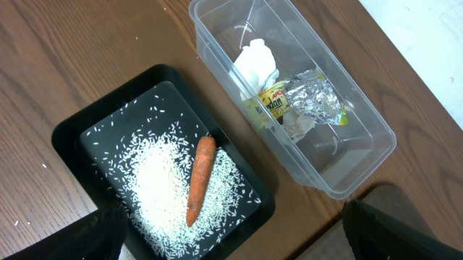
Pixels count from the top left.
**left or right of the gripper, the white tissue seen at 255,62?**
right

**What is the remaining forward travel for the fingers to reach the white tissue seen at 255,62 (inches)? No need to be exact. Don't use digits.**
twelve inches

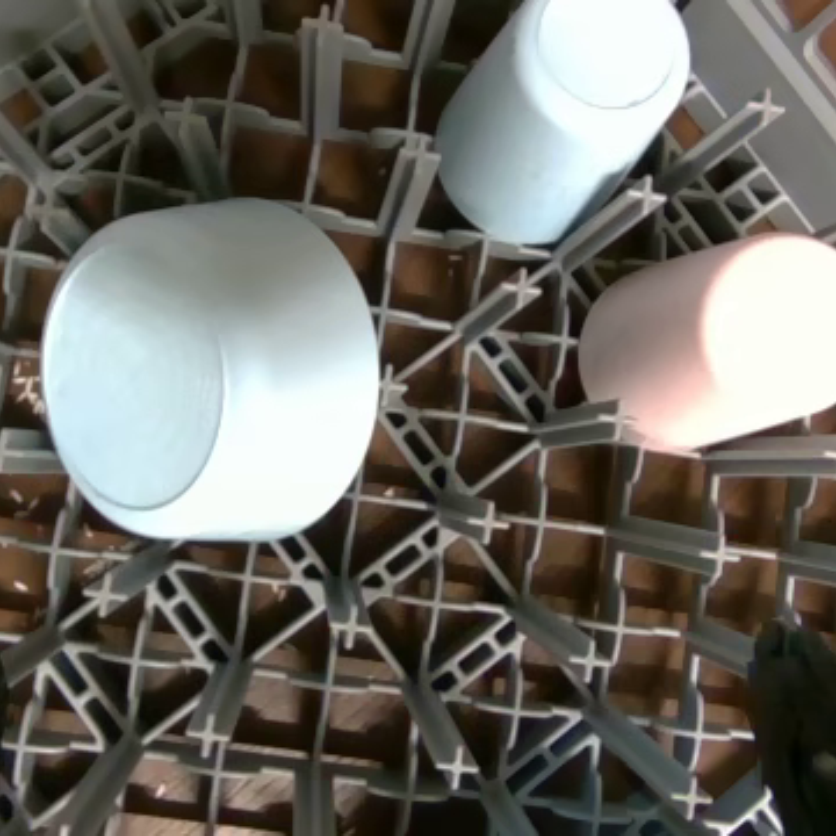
**left or right of the gripper, the white cup seen at 210,340?**
left

**What is the remaining forward travel for the fingers to reach the white cup seen at 210,340 (inches)? No need to be exact. Don't use digits.**
five inches

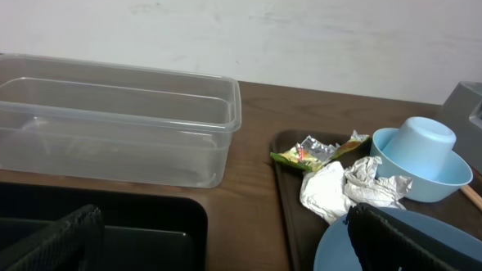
**left or right of the gripper, the small light-blue bowl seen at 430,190?**
right

**What is the remaining forward travel for the fingers to reach the small light-blue bowl (inches)? No need to be exact. Don't use digits.**
seven inches

